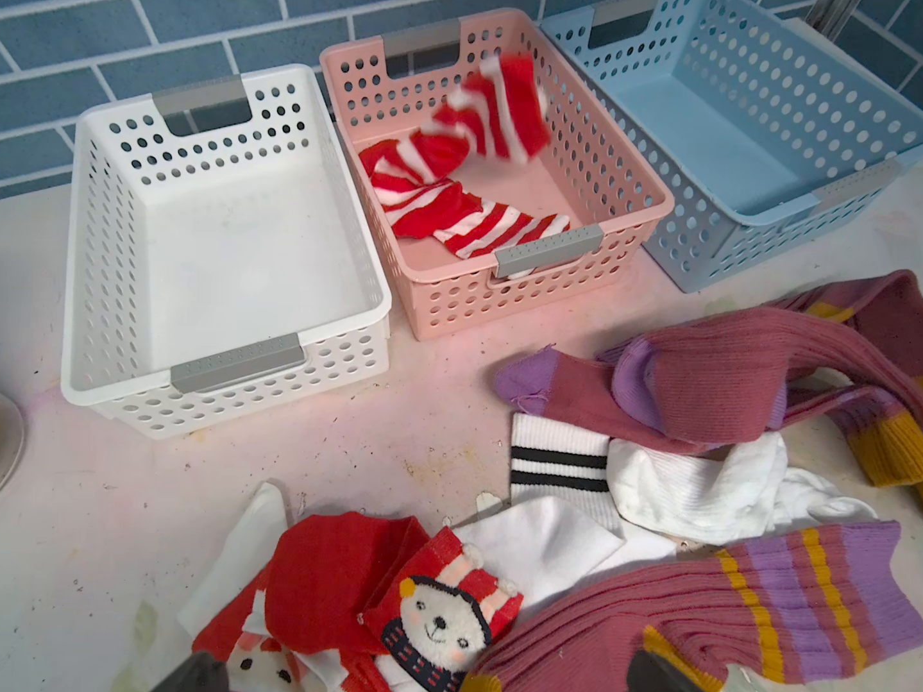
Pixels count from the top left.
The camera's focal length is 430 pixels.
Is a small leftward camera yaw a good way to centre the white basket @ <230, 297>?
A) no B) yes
B
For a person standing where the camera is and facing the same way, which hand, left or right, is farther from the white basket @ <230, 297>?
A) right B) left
A
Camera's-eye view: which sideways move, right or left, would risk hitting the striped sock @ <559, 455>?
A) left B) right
B
